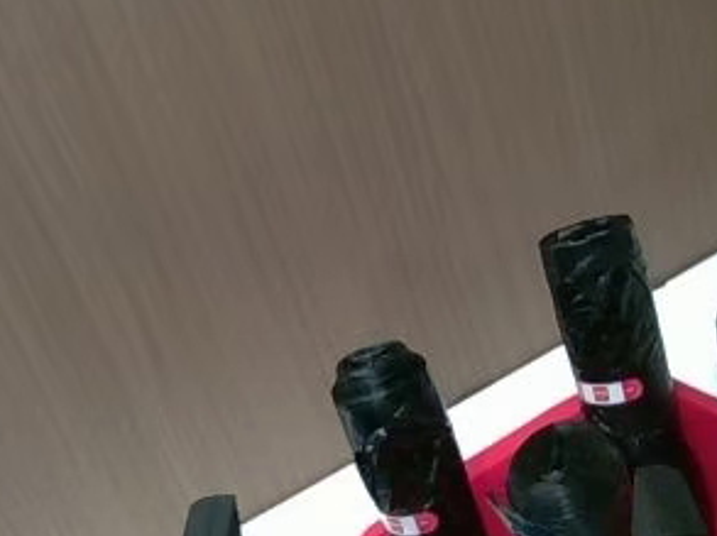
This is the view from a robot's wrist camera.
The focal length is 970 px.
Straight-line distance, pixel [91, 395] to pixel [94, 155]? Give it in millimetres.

134 mm

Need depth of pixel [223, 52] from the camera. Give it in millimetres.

538 mm

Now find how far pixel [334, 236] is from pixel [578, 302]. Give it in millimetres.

196 mm

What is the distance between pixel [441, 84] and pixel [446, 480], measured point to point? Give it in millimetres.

274 mm

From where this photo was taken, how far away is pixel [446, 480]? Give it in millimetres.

411 mm

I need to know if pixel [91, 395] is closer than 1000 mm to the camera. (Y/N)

Y

